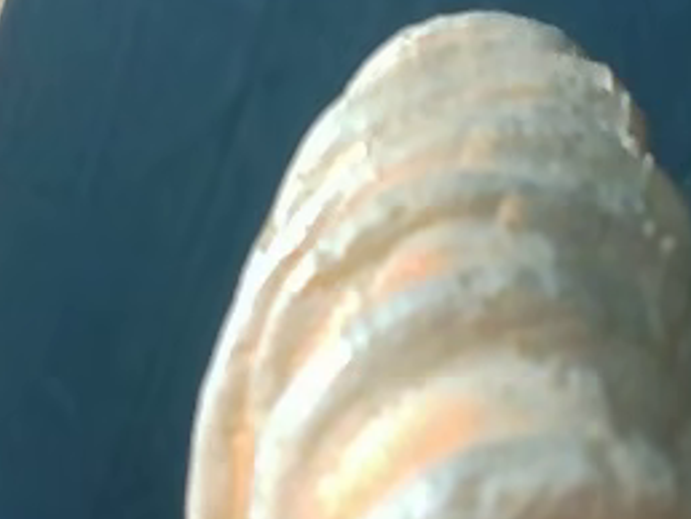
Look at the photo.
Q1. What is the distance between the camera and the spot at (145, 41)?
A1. About 59.2 cm

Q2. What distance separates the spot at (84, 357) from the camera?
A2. About 58.5 cm

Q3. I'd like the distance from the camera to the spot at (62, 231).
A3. About 61.6 cm

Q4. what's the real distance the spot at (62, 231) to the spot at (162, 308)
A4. About 8.4 cm

